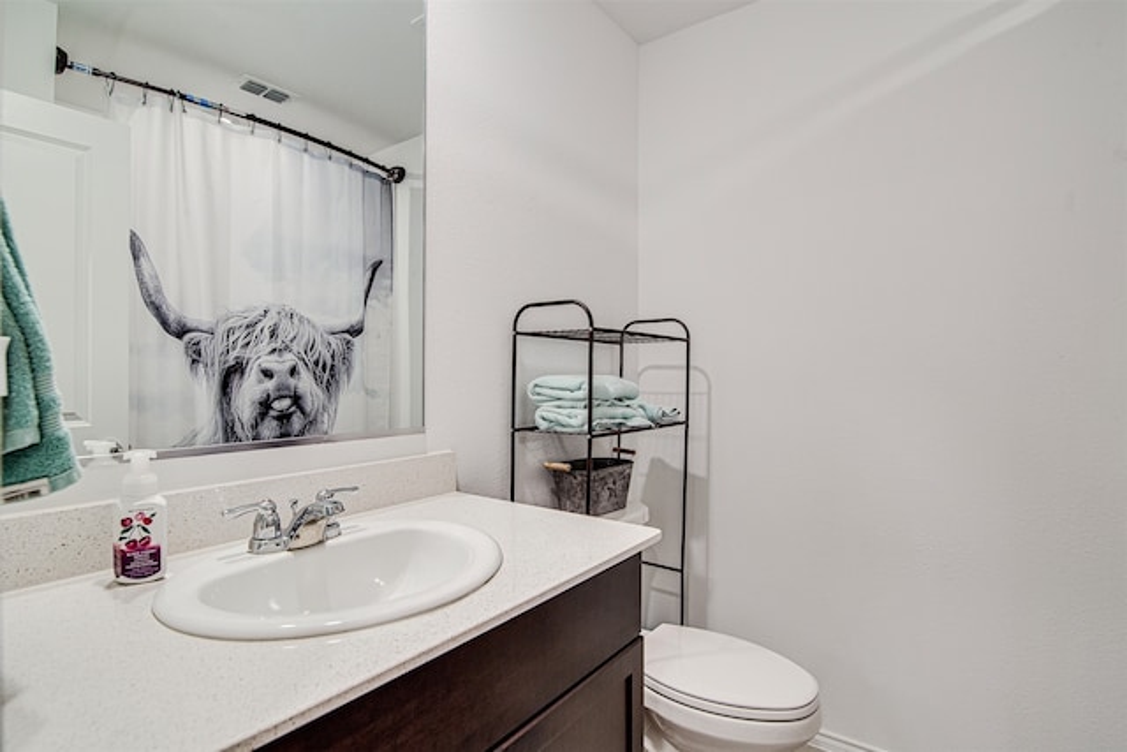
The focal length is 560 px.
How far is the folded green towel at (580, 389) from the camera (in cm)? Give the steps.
Endpoints: (526, 388), (639, 387)
Real size ≈ 29.3 cm
Size in pixels = √((639 - 526)² + (388 - 387)²) = 113 px
Distance = focal length · real size / size in pixels = 560 · 29.3 / 113 = 145.2 cm
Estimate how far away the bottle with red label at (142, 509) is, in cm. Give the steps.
Endpoints: (139, 450), (139, 584)
Real size ≈ 17.8 cm
Size in pixels = 584 - 450 = 134 px
Distance = focal length · real size / size in pixels = 560 · 17.8 / 134 = 74.4 cm
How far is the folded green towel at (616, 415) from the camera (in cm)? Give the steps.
Endpoints: (534, 417), (680, 413)
Real size ≈ 38.2 cm
Size in pixels = √((680 - 534)² + (417 - 413)²) = 146 px
Distance = focal length · real size / size in pixels = 560 · 38.2 / 146 = 146.5 cm
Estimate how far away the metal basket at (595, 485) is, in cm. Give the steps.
Endpoints: (543, 468), (632, 468)
Real size ≈ 24.4 cm
Size in pixels = 632 - 543 = 89 px
Distance = focal length · real size / size in pixels = 560 · 24.4 / 89 = 153.5 cm
